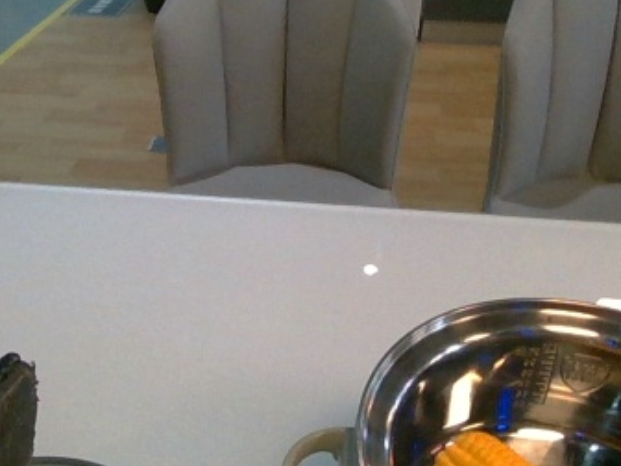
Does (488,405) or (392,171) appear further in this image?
(392,171)

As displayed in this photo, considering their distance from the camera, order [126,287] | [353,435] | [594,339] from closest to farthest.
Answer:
[353,435] < [594,339] < [126,287]

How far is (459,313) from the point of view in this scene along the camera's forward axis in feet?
1.420

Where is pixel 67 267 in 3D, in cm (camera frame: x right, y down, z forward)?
(-24.2, 3.4, 72.0)

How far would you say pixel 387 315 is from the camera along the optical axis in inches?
26.51

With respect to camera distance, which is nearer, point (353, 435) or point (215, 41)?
point (353, 435)

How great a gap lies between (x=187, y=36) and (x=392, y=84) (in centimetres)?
38.5

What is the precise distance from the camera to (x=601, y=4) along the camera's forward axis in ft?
4.446

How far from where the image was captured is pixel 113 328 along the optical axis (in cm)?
64.4

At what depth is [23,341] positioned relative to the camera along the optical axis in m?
0.626

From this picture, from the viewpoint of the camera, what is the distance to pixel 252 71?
1.445 m

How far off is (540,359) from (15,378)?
15.40 inches

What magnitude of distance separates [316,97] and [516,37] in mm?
389

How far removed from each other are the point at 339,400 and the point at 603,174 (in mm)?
1118

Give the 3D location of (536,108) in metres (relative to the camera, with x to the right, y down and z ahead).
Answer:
(0.415, -0.230, 1.383)

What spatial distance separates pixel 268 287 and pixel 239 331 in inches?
2.69

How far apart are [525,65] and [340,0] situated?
1.154ft

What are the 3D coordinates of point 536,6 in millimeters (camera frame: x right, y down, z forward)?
(398, -400, 1322)

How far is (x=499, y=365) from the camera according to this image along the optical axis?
43.6 cm

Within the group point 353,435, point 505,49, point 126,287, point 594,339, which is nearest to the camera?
point 353,435

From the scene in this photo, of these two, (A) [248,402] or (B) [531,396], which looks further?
(A) [248,402]

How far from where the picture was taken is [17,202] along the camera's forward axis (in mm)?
819

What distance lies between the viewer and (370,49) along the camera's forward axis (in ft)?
4.478
